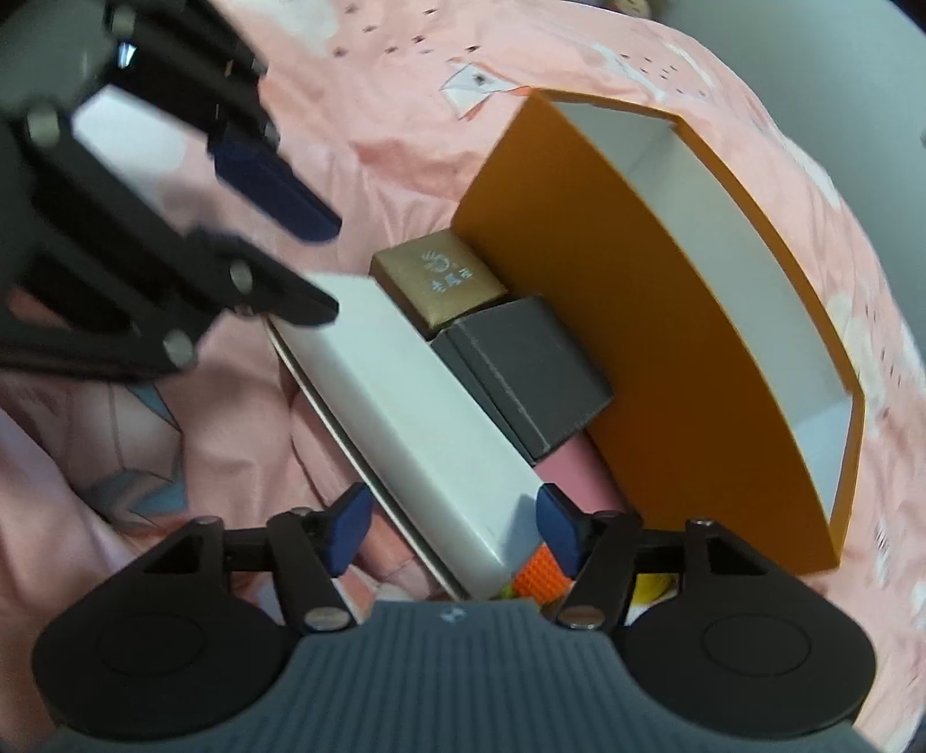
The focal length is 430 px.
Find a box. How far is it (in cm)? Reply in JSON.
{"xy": [513, 354], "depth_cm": 21.4}
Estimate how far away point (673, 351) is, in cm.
19.8
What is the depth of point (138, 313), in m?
0.088
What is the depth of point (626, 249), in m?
0.195
